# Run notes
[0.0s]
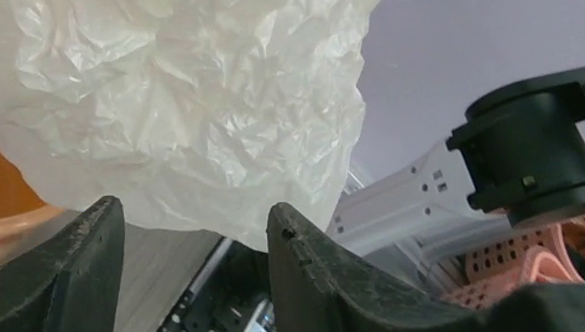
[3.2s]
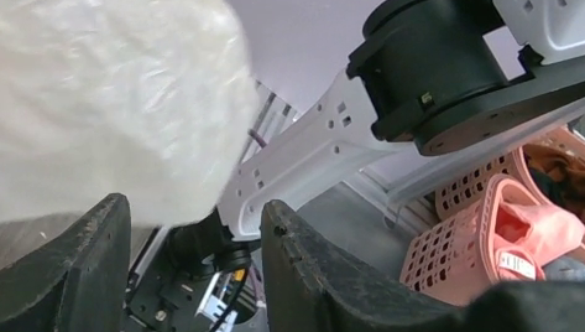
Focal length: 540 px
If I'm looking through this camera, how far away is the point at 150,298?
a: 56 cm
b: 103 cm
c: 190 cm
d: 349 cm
a
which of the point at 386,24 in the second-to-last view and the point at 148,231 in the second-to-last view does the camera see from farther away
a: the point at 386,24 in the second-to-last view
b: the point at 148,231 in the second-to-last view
a
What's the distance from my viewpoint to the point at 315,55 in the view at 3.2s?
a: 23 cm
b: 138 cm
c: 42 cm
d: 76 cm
d
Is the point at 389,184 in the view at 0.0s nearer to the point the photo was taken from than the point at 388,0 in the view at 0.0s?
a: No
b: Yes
b
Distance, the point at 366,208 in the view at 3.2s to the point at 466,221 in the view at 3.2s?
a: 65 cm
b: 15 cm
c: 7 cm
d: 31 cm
b
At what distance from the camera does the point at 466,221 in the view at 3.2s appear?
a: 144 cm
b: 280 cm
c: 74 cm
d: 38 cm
c
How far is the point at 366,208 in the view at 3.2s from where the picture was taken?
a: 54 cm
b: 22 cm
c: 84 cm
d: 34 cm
c
